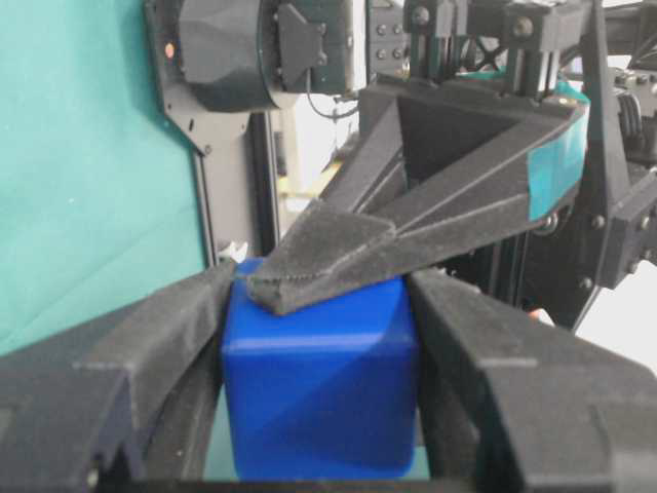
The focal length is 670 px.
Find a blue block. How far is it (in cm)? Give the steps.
Position in the image: (320, 379)
Edges: (224, 380), (417, 378)
Size in pixels = sqrt((417 - 224)^2 + (380 - 378)^2) = 193 px
Actual size ≈ 3.6 cm
Distance from the camera = focal length * actual size / size in pixels = 670 * 3.6 / 193 = 12.5 cm
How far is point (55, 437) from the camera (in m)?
0.08
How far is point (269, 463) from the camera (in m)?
0.13
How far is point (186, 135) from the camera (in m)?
0.56
